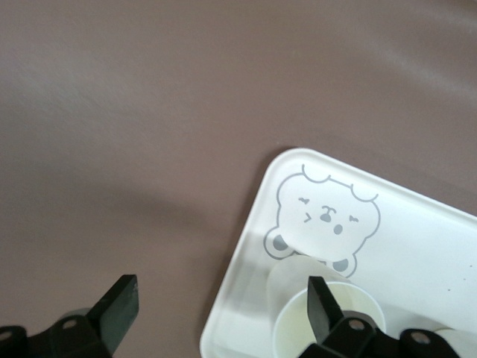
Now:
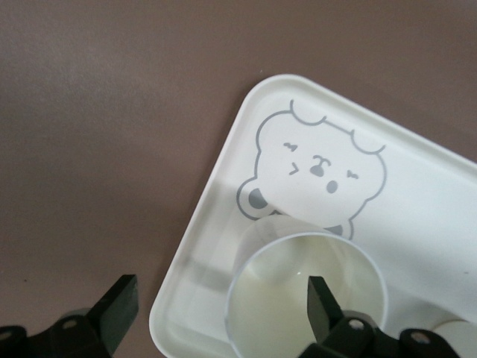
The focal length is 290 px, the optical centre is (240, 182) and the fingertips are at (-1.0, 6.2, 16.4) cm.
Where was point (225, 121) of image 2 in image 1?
[252, 184]
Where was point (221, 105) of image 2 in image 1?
[248, 172]
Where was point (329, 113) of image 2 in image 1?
[333, 172]
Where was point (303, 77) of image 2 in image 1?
[312, 150]
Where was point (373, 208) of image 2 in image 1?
[371, 243]
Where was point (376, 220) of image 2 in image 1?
[374, 252]
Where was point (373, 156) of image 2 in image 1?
[369, 203]
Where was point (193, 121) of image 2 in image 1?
[227, 186]
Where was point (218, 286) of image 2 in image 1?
[252, 314]
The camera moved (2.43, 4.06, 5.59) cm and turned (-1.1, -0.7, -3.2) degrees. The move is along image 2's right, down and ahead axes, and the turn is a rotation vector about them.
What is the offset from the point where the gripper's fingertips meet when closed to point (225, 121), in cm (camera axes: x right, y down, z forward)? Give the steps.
Match in image 1: (252, 184)
Lens distortion: small
Corrected for the turn = (252, 184) rotated by (1.1, 0.7, 3.2) degrees = (256, 179)
Parallax in y = 179 − 121 = 58 px
Pixels from centre = 179 − 182 = -3 px
Depth = (focal length × move down − pixels from centre × move ahead) / parallax = (290 × 4.06 − (-3) × 5.59) / 58 = (1177.4 − (-16.77)) / 58 = 1194.17 / 58 = 20.6 cm
Right of the camera = (x − centre x) × depth / focal length = (225 − 240) × 20.6 / 290 = -1.1 cm
Down from the camera = (y − centre y) × depth / focal length = (121 − 182) × 20.6 / 290 = -4.3 cm
Offset = (right, down, depth) − fingertips = (-1.1, -4.3, 20.6) − (-1.0, 6.2, 16.4) = (-0.1, -10.5, 4.2) cm
Between the fingers? no
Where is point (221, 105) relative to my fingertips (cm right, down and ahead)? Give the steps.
Match in image 1: (248, 172)
Lens distortion: small
Corrected for the turn = (248, 172) rotated by (1.1, 0.7, 3.2) degrees = (252, 167)
Parallax in y = 167 − 105 = 62 px
Pixels from centre = 167 − 182 = -15 px
Depth = (focal length × move down − pixels from centre × move ahead) / parallax = (290 × 4.06 − (-15) × 5.59) / 62 = (1177.4 − (-83.85)) / 62 = 1261.25 / 62 = 20.3 cm
Right of the camera = (x − centre x) × depth / focal length = (221 − 240) × 20.3 / 290 = -1.3 cm
Down from the camera = (y − centre y) × depth / focal length = (105 − 182) × 20.3 / 290 = -5.4 cm
Offset = (right, down, depth) − fingertips = (-1.3, -5.4, 20.3) − (-1.0, 6.2, 16.4) = (-0.3, -11.6, 3.9) cm
Between the fingers? no
